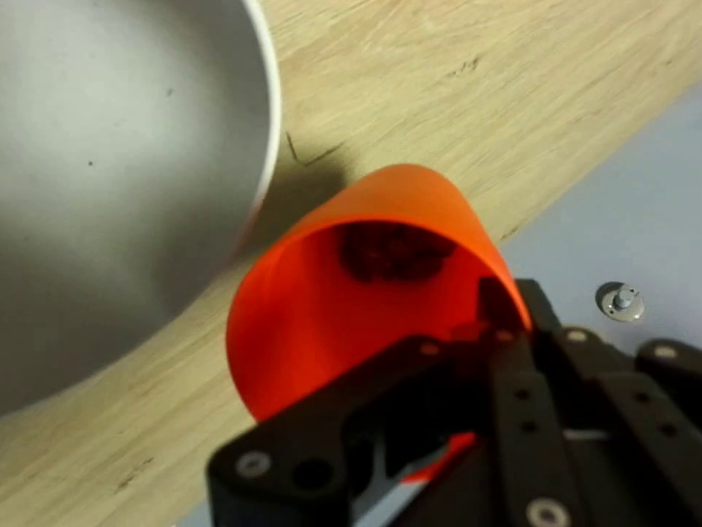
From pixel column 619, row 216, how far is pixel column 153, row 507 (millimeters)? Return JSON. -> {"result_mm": 807}
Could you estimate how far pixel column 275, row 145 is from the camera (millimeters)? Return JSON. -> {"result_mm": 160}
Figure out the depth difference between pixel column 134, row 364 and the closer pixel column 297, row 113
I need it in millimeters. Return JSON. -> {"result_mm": 40}
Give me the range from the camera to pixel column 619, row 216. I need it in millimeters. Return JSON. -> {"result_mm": 881}
